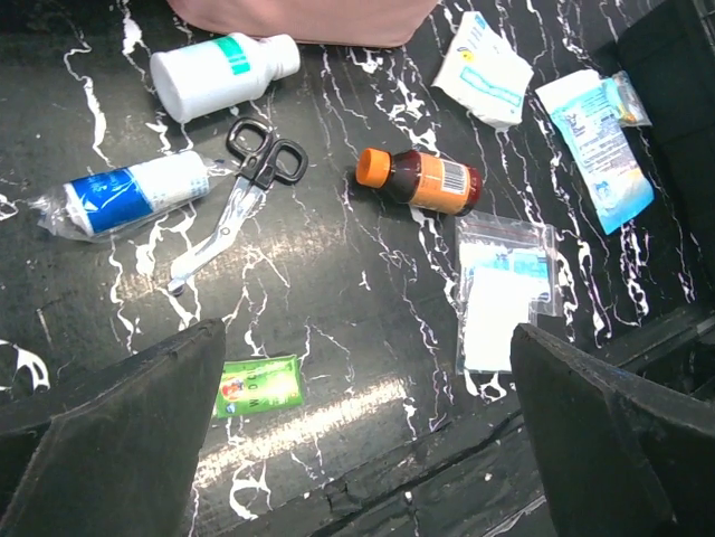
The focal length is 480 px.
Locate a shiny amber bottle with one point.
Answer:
(423, 179)

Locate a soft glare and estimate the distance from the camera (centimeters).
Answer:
(333, 408), 35.6 centimeters

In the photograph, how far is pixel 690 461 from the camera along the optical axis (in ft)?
0.211

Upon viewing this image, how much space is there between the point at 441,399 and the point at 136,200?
0.272 meters

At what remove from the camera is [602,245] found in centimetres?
51.8

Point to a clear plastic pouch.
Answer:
(504, 285)

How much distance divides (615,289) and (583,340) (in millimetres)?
79

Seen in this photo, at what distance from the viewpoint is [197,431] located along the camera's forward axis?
12.8 centimetres

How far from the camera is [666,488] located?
0.070 metres

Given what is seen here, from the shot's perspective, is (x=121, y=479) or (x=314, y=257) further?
(x=314, y=257)

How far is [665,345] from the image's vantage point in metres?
0.532

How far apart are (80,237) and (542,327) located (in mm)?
387

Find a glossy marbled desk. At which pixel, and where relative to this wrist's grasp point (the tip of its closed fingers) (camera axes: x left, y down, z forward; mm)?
(333, 280), offset (21, -10, 227)

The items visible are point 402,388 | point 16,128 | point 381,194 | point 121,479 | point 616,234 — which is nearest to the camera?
point 121,479

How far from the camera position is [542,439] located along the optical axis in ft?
0.396

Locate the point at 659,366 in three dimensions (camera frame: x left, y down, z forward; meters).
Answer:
(-0.332, 0.107, 0.514)

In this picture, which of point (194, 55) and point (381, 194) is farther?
point (381, 194)

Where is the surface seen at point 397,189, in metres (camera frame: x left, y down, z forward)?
(-0.032, -0.062, 0.383)

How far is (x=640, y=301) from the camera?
0.528 m

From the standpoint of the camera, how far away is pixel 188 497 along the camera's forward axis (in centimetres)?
12.3

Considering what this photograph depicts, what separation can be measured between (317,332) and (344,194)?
115 mm
